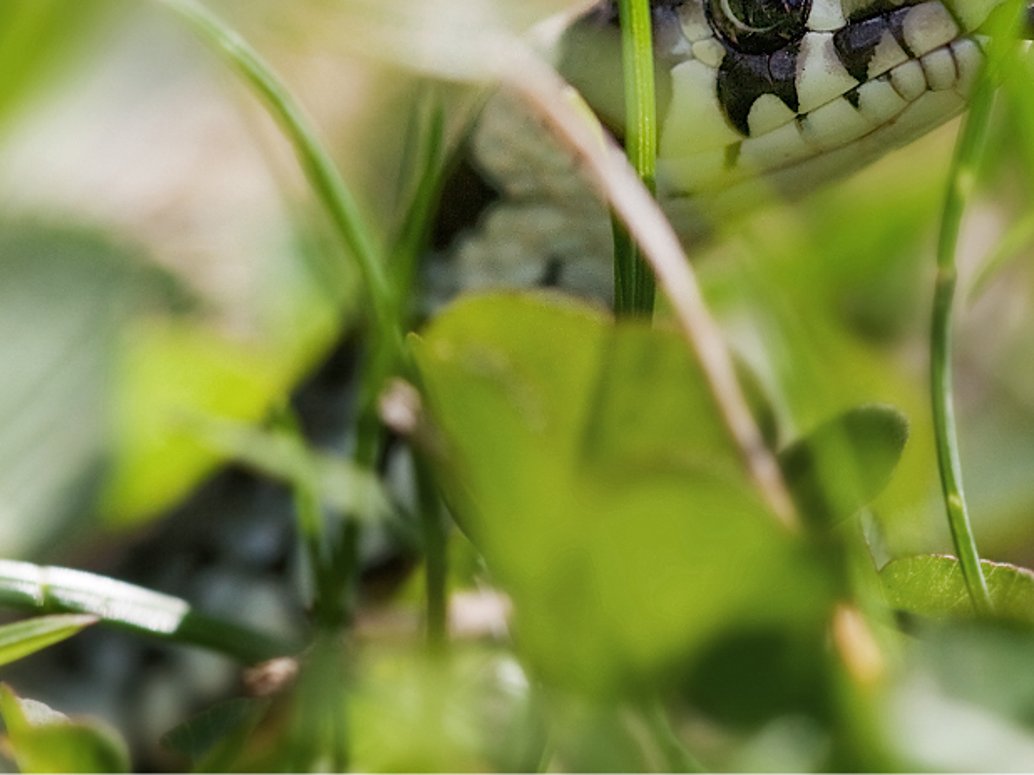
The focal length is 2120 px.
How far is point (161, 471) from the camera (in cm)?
13.0
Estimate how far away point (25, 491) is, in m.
0.128
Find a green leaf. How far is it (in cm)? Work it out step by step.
Location: (604, 491)
Endpoints: (450, 307), (808, 638)
Size in the image = √((808 - 450)² + (638 - 307)²) = 488 px
Actual size ≈ 1.9 cm
Depth = focal length · actual size / size in the image = 2120 · 1.9 / 488 = 8.3 cm
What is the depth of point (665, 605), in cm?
7.8
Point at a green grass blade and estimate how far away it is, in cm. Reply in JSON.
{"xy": [949, 275], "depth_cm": 9.1}
